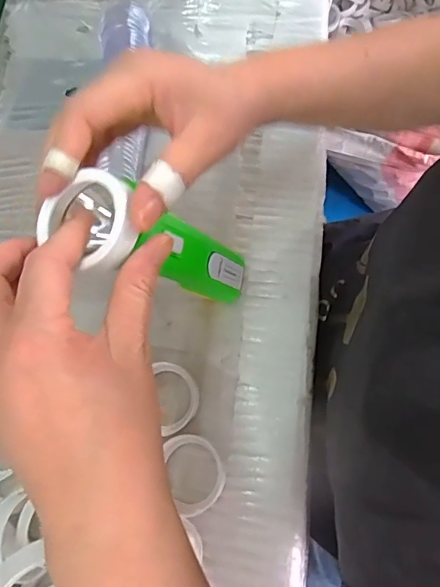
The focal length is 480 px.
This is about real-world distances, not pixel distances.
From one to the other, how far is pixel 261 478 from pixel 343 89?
0.282m

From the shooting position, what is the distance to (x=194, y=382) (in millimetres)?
390

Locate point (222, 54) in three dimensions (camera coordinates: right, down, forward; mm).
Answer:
(3, -230, 440)

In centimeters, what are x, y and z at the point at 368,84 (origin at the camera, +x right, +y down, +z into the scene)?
(10.1, -14.2, 30.5)

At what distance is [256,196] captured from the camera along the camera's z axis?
1.328 feet

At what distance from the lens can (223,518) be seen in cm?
36.2

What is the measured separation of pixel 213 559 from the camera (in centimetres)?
35.8

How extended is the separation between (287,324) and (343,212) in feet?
2.499

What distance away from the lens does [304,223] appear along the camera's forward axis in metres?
0.396

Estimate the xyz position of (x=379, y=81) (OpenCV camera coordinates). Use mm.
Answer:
(108, -144, 304)

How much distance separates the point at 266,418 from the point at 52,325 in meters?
0.217

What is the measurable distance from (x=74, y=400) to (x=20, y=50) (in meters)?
0.394

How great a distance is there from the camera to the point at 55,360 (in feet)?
0.639

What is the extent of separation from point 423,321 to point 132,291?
138 millimetres

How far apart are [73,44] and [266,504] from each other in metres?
0.431

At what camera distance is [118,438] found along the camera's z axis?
0.657ft

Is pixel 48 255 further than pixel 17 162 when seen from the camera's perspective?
No

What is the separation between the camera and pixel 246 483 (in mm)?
365

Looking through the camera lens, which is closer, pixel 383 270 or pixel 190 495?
pixel 383 270

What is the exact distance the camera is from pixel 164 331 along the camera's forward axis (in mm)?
399

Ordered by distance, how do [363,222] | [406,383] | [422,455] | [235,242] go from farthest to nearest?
[363,222] → [235,242] → [406,383] → [422,455]

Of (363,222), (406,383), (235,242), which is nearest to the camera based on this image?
(406,383)

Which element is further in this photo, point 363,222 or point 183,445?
point 363,222
